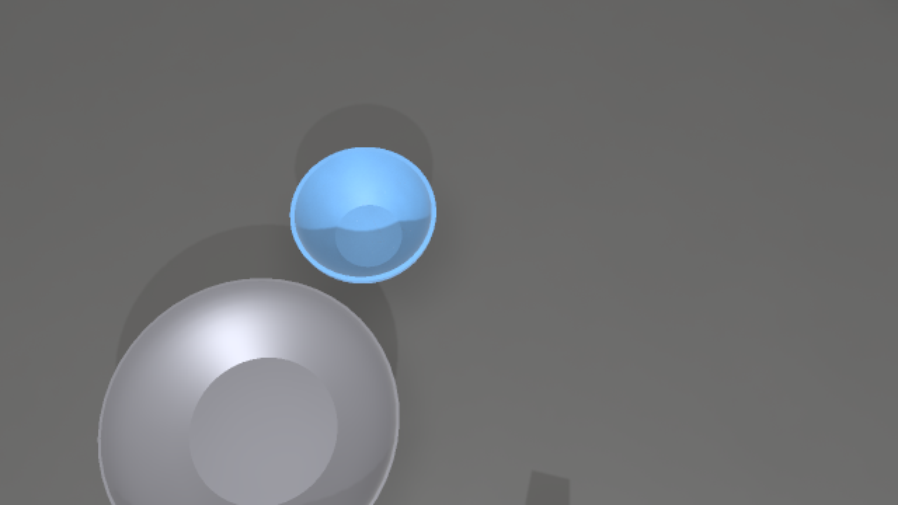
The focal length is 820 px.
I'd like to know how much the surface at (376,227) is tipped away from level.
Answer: 0°.
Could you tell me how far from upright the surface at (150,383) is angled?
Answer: 47°.
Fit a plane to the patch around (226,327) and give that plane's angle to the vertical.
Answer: 51°.
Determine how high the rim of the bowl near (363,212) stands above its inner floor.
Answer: 0.038 m.
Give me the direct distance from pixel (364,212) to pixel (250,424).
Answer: 0.150 m.
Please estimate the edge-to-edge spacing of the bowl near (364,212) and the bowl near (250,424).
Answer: 0.011 m.
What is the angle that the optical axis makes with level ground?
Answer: 70°.
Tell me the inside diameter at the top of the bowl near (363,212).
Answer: 0.082 m.
